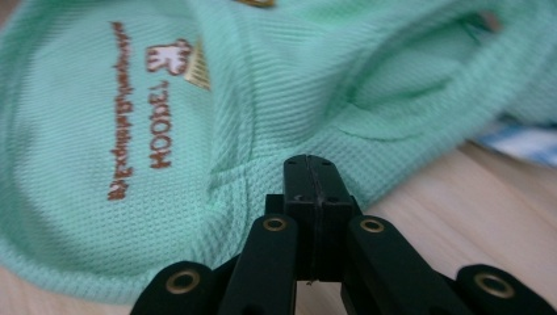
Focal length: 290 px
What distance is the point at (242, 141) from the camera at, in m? approx. 0.104 meters
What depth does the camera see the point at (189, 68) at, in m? approx. 0.130 meters
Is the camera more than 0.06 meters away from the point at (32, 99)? yes
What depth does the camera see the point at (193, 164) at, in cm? approx. 10.6 centimeters
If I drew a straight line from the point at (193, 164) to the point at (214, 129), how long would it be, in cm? approx. 1.6 centimeters
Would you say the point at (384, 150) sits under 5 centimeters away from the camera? no
